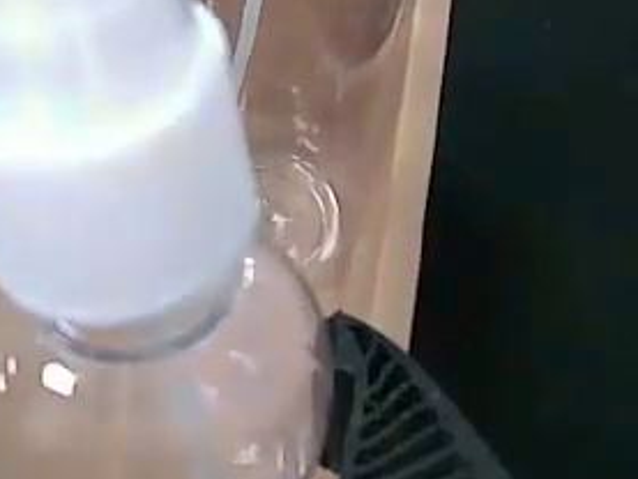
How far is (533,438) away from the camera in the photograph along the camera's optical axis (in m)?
0.20

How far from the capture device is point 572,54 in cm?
26.1

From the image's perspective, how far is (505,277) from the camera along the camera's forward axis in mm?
221

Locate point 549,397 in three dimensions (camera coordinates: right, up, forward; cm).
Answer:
(4.2, -2.9, 20.6)

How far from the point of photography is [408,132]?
6.71 inches

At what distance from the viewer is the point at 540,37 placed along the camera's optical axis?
26.3 centimetres

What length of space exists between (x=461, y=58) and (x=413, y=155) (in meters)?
0.10

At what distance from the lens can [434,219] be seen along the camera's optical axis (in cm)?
22.8

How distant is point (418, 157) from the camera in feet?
0.55

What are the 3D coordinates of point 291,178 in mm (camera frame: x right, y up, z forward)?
(-6, 13, 220)

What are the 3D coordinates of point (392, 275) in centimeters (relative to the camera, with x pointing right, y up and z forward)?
(1.1, -0.5, 15.8)

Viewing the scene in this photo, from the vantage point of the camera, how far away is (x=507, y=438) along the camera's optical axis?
0.20m

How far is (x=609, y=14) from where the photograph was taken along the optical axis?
27.0cm
